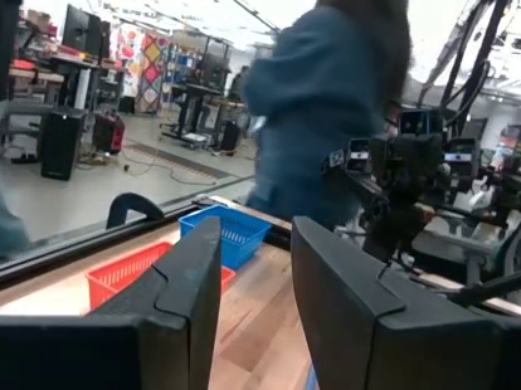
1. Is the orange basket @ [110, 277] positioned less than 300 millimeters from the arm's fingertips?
nope
